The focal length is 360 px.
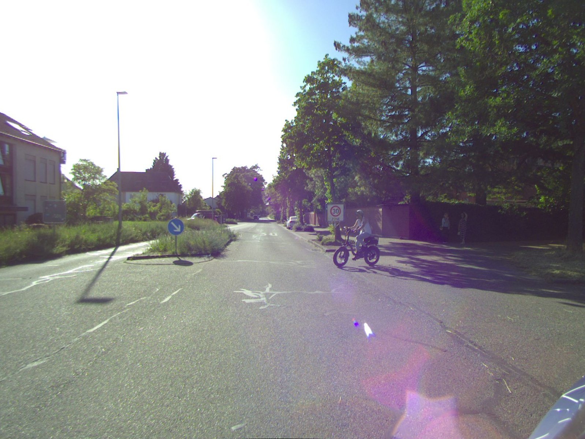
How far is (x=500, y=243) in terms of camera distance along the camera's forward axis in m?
18.3

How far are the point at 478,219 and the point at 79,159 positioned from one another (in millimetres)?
29880

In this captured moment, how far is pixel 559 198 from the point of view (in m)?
26.3

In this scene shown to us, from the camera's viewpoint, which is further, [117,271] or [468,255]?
[468,255]

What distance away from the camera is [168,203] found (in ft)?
204

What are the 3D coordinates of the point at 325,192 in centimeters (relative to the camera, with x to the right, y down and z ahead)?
(205, -157, 2242)

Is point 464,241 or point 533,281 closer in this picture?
point 533,281

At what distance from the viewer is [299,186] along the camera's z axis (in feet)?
114

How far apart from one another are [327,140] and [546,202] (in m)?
19.0

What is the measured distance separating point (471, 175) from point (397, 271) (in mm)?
9880

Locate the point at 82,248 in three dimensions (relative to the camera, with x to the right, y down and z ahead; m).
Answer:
(-9.09, 1.19, 15.49)

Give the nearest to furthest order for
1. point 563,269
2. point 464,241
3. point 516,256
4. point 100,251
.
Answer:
point 563,269 → point 516,256 → point 100,251 → point 464,241

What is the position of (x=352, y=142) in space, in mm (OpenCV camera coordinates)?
(3242, -4016, 19750)

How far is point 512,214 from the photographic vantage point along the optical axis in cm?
2335

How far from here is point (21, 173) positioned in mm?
24751

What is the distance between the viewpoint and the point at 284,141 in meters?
17.5

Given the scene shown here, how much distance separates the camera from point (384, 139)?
643 inches

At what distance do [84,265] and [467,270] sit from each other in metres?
11.3

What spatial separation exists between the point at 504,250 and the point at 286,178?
944 inches

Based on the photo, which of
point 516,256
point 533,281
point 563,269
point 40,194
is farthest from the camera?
point 40,194

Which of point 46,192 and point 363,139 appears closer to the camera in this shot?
point 363,139

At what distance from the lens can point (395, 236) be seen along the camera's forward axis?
21777mm

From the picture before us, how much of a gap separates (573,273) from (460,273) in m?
2.55
